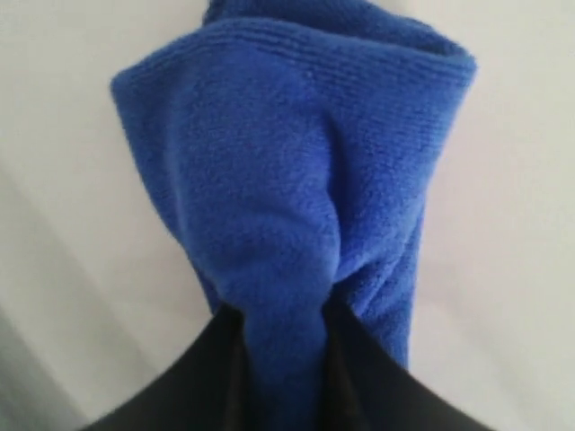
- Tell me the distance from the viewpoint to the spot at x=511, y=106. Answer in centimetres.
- 12.3 centimetres.
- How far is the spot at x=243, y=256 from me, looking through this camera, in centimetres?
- 8.9 centimetres.
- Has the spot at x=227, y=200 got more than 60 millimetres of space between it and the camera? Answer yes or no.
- Yes.
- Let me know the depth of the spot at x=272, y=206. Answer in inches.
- 3.5 inches.
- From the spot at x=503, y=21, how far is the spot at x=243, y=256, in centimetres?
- 9.3 centimetres.
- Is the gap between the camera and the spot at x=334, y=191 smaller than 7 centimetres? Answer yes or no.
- No.
